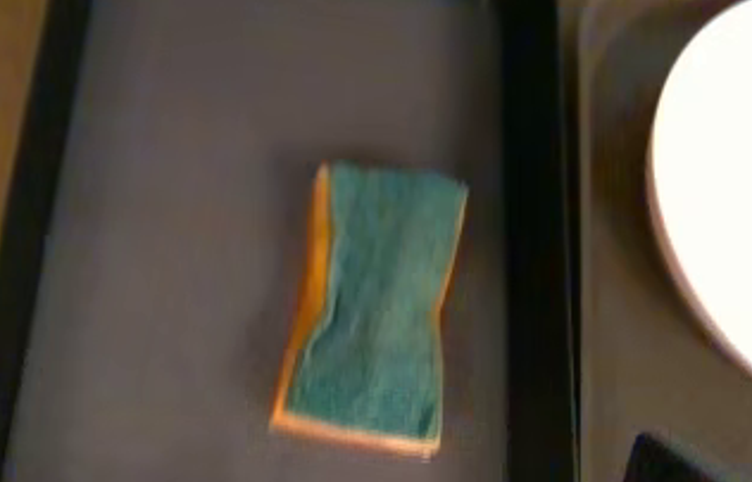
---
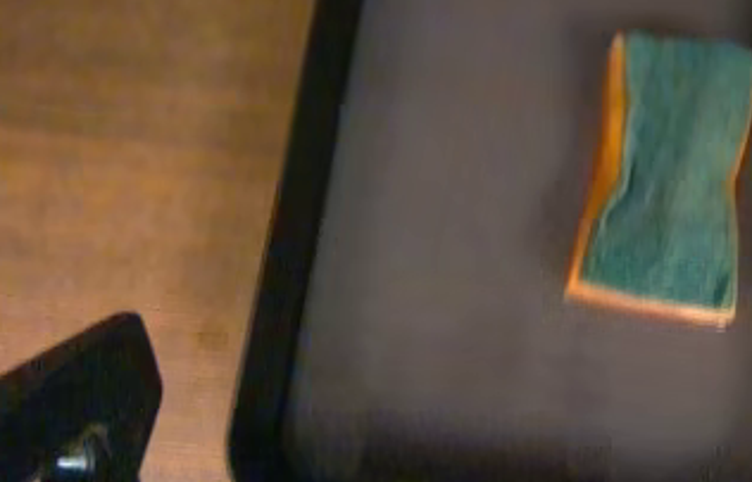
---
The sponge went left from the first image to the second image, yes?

No

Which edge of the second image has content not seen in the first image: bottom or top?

Bottom

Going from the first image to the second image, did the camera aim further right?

No

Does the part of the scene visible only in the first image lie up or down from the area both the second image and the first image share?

Up

